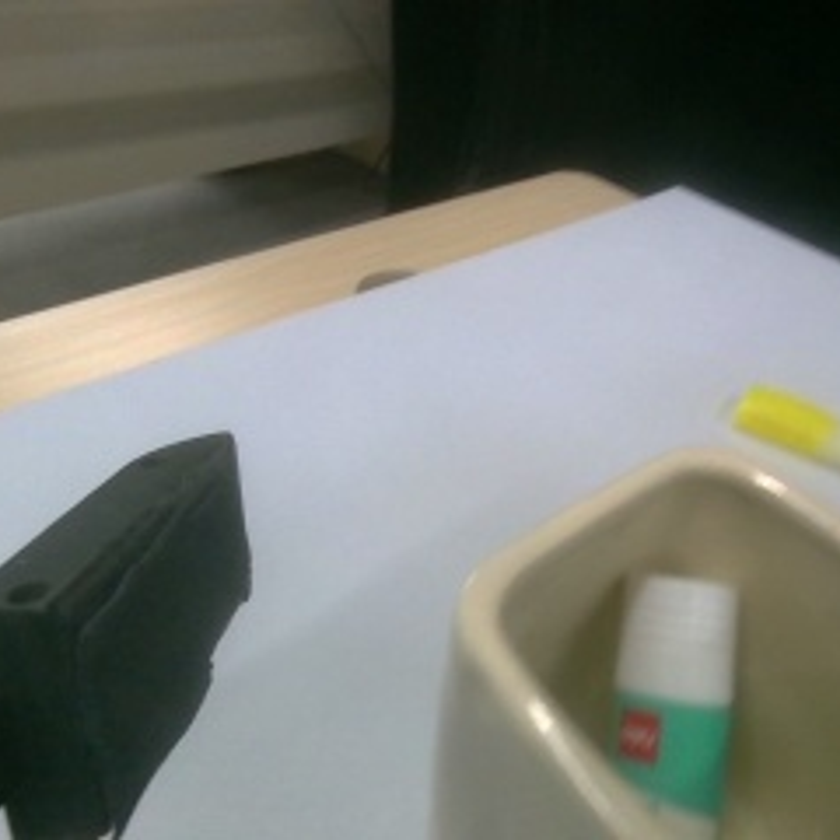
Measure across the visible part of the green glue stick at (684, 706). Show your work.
Real size ≈ 2.3 cm
Edge pixels: (619, 704), (731, 709)
Size in the image = √((731 − 619)² + (709 − 704)²) = 112 px
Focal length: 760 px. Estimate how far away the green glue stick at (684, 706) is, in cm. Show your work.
Depth = focal length × real size ÷ size in the image = 760 × 2.3 ÷ 112 = 15.6 cm
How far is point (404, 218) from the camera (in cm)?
52.8
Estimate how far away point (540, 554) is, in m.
0.136
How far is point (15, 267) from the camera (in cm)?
157.0
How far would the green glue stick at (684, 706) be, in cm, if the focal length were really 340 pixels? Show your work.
Depth = focal length × real size ÷ size in the image = 340 × 2.3 ÷ 112 = 7.0 cm
